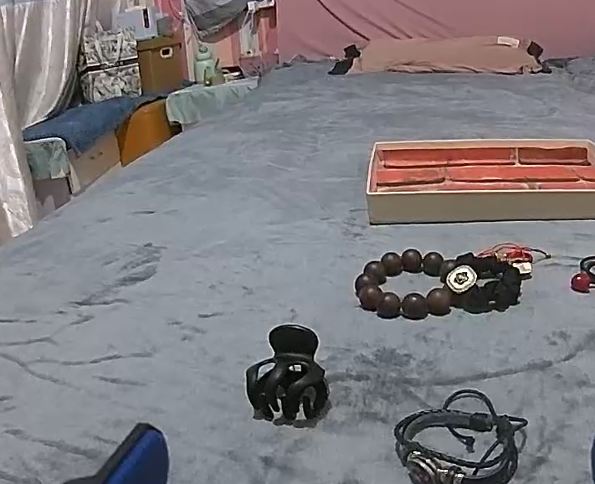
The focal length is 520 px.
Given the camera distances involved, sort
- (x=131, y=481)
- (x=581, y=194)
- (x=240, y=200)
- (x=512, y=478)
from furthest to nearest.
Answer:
1. (x=240, y=200)
2. (x=581, y=194)
3. (x=512, y=478)
4. (x=131, y=481)

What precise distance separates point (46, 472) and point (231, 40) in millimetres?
2333

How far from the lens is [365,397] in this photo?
309 millimetres

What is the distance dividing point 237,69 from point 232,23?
0.738ft

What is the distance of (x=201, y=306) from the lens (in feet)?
1.420

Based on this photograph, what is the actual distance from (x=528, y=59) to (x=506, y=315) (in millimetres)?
1712

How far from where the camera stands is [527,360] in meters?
0.312

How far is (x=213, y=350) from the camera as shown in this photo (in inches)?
14.65

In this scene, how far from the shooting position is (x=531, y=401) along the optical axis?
0.907ft

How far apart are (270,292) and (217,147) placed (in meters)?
0.569

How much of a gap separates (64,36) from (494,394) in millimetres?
2214

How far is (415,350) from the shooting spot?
13.60 inches

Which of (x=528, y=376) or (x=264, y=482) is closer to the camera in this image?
(x=264, y=482)

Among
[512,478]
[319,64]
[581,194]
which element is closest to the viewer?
[512,478]

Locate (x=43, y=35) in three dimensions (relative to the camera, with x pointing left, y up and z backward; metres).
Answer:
(1.097, 0.865, -1.866)

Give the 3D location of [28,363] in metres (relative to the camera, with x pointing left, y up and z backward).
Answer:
(0.227, -0.095, -0.380)

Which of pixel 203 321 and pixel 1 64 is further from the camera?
pixel 1 64

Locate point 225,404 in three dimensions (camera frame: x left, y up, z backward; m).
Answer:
(0.048, -0.102, -0.316)

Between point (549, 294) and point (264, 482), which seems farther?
point (549, 294)

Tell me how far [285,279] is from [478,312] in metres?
0.173

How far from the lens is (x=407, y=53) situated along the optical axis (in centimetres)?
182.9

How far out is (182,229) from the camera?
0.599m

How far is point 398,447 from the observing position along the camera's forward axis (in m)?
0.261
